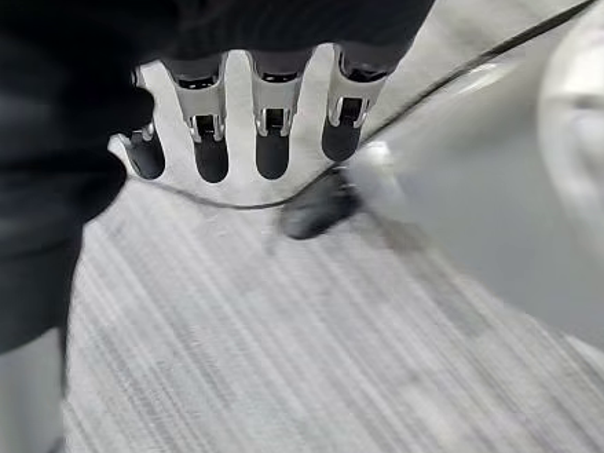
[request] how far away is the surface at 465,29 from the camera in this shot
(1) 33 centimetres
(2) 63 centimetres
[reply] (2)
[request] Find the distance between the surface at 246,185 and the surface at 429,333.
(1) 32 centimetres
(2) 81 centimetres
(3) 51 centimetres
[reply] (1)
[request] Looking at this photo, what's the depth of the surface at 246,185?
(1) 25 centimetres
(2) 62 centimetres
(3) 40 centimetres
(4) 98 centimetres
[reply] (2)
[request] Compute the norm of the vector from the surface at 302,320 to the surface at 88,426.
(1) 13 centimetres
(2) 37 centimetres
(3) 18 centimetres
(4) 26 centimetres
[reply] (2)
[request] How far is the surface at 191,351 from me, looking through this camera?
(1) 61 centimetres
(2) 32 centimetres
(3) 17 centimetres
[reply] (1)
